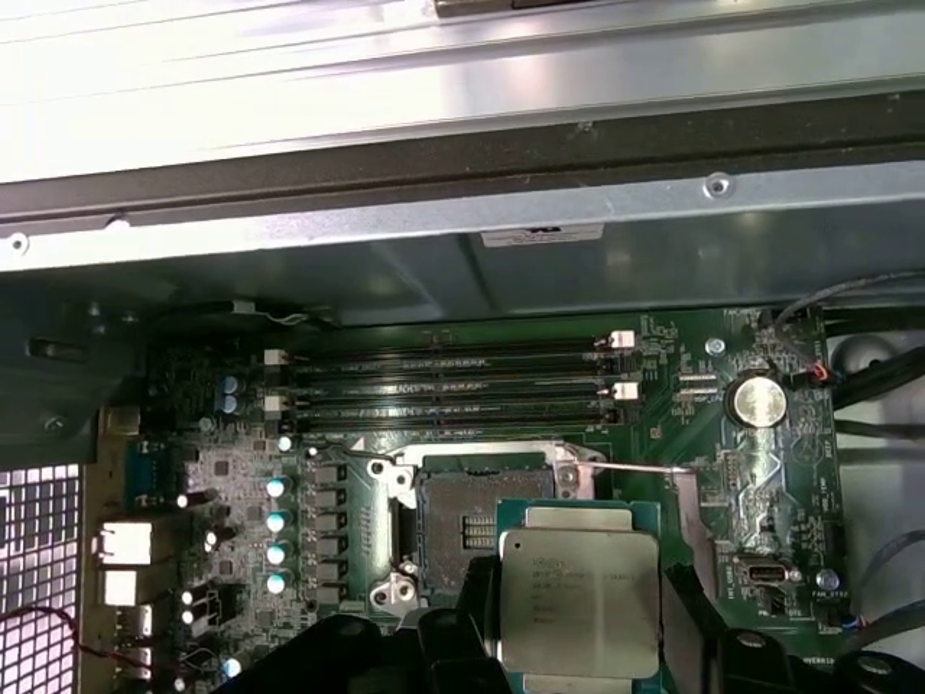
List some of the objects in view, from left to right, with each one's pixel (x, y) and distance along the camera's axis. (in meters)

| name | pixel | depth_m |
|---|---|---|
| green computer motherboard | [279, 433] | 0.244 |
| black RAM slot | [547, 422] | 0.242 |
| black RAM slot | [573, 363] | 0.242 |
| metal CPU socket | [575, 603] | 0.139 |
| black RAM slot | [578, 344] | 0.242 |
| black RAM slot | [586, 393] | 0.240 |
| black cable | [857, 284] | 0.193 |
| black cable | [859, 428] | 0.240 |
| black cable | [878, 379] | 0.233 |
| black cable | [882, 557] | 0.232 |
| black cable | [911, 320] | 0.240 |

